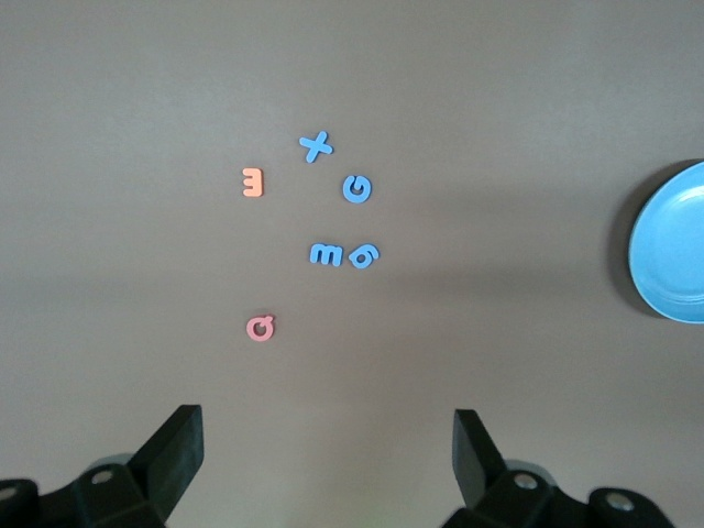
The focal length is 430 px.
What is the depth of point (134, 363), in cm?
55.7
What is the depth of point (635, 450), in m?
0.589
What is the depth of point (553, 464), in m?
0.595
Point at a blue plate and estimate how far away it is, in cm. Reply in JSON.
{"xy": [666, 253], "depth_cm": 51.7}
